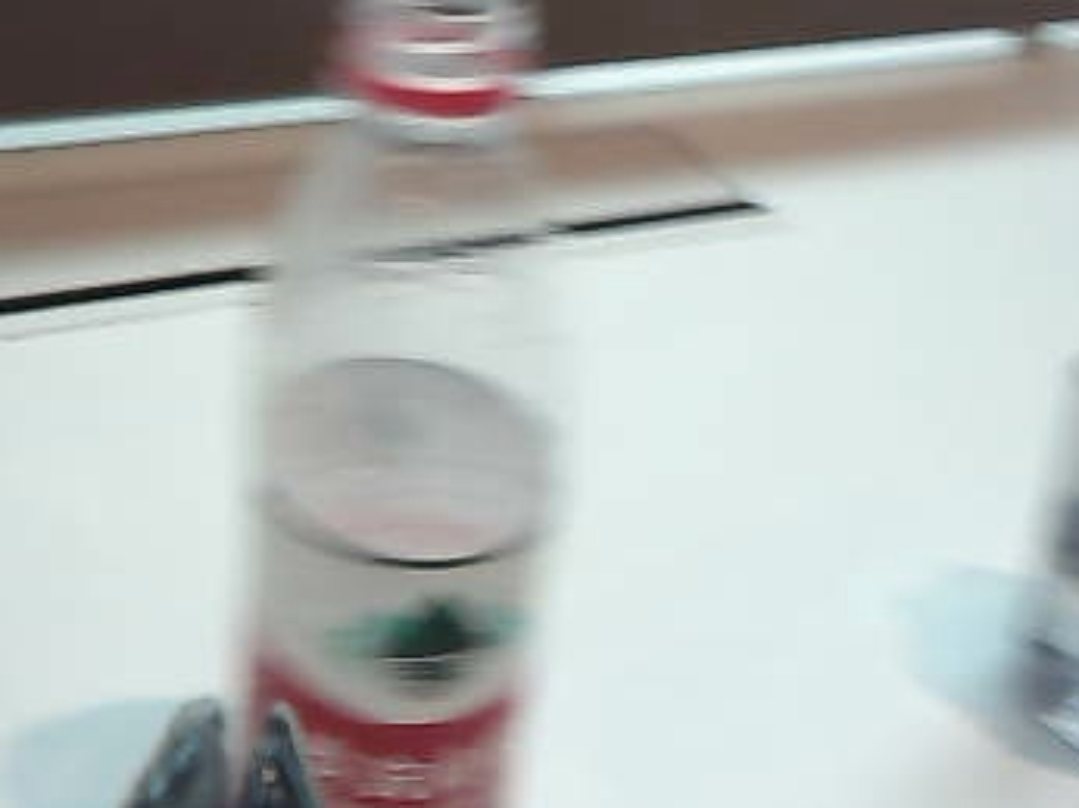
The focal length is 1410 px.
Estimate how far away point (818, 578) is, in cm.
45.6
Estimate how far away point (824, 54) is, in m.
0.863
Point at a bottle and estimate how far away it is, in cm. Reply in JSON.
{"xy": [400, 497], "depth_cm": 25.3}
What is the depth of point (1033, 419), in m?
0.547
